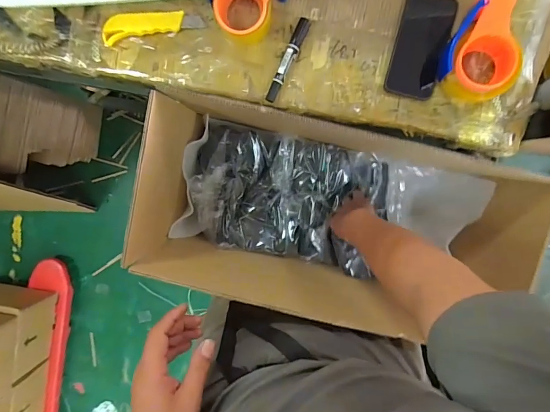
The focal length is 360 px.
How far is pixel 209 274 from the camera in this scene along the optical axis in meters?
0.721

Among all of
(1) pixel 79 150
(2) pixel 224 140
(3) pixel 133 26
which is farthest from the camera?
(1) pixel 79 150

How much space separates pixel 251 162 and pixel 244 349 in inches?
14.17

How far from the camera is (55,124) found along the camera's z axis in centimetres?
115.6

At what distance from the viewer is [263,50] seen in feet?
1.950

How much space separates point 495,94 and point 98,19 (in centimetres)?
64.2

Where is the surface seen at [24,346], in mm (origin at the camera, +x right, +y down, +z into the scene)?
(-846, 474, 1210)

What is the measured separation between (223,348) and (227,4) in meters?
0.536

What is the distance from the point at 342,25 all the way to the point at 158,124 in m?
0.343

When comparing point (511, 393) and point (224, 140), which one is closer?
point (511, 393)

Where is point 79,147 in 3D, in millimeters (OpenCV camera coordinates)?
(-713, -212, 1305)

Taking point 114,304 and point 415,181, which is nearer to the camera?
point 415,181

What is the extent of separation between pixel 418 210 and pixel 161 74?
0.557 meters

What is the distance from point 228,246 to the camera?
28.20 inches

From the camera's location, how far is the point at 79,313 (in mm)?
1436

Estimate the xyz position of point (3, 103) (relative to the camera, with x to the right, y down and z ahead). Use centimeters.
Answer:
(-69.7, -26.2, 91.9)

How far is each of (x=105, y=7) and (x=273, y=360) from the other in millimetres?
606

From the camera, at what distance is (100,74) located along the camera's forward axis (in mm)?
601

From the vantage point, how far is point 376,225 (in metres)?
0.503

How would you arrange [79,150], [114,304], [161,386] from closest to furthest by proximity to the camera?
[161,386], [79,150], [114,304]

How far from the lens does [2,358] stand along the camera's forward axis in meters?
1.109

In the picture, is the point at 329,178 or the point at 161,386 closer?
the point at 161,386

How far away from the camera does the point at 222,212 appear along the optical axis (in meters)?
0.731
